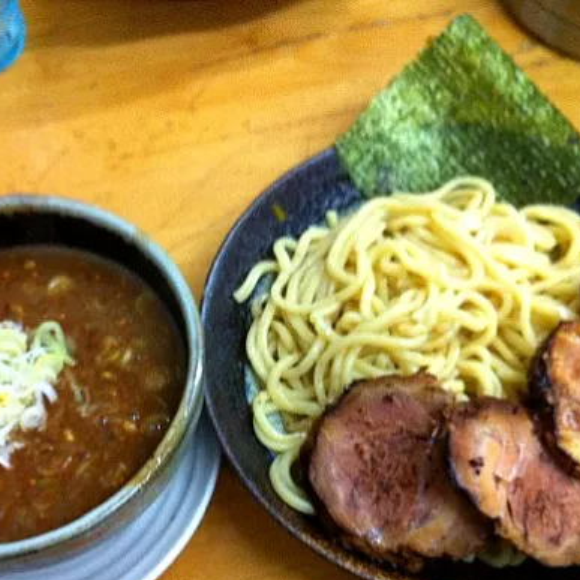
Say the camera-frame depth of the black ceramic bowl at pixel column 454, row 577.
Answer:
The black ceramic bowl at pixel column 454, row 577 sits 23.5 inches from the camera.
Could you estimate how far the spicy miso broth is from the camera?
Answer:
The depth at the spicy miso broth is 22.8 inches.
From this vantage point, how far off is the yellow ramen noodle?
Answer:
From the viewpoint of this photo, the yellow ramen noodle is 26.9 inches away.
